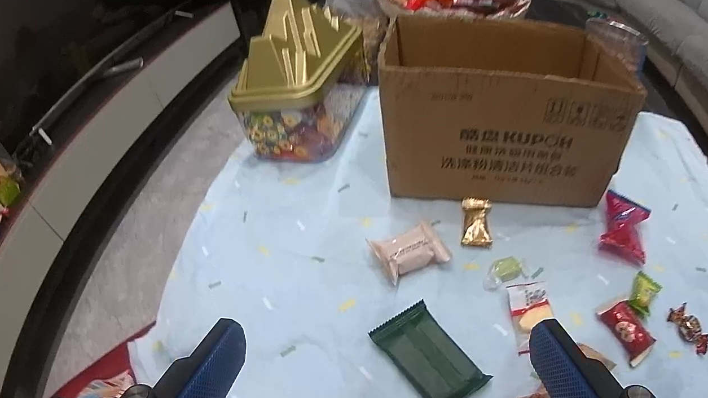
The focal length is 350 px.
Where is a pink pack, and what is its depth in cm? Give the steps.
Position in the image: (408, 251)
Opposite edges: (380, 263), (439, 237)
Span in the image = sqrt((439 - 380)^2 + (263 - 237)^2) = 64 px
Actual span: about 5.9 cm
Depth = focal length * actual span / span in the image = 350 * 5.9 / 64 = 32.3 cm
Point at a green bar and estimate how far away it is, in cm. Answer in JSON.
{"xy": [428, 363], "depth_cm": 25.2}
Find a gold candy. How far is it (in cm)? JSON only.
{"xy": [475, 221], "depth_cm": 33.3}
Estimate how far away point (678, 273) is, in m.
0.273
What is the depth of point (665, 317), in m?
0.248
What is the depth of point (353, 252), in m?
0.334
